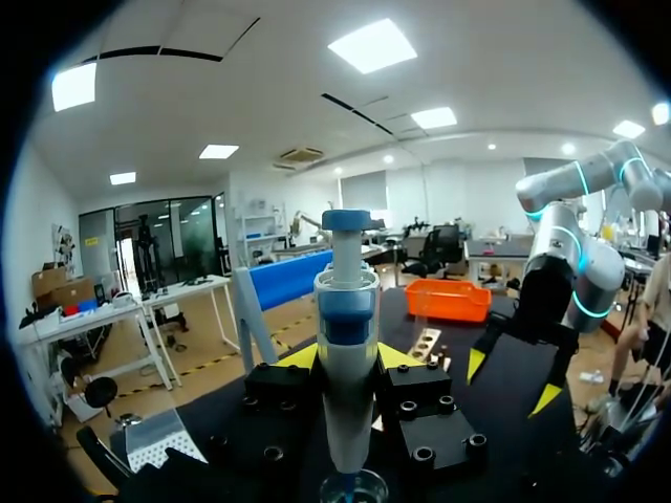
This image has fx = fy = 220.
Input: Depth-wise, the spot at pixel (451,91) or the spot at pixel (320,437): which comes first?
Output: The spot at pixel (320,437)
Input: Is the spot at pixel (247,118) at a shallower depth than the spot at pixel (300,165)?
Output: Yes
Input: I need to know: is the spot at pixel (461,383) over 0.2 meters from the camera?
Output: Yes
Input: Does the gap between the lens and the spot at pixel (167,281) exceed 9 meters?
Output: No
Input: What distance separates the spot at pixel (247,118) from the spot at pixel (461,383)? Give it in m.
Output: ~3.25 meters
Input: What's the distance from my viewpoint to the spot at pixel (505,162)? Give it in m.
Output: ~3.84 meters
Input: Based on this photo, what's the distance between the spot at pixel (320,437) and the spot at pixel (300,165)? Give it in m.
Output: ~5.44 meters
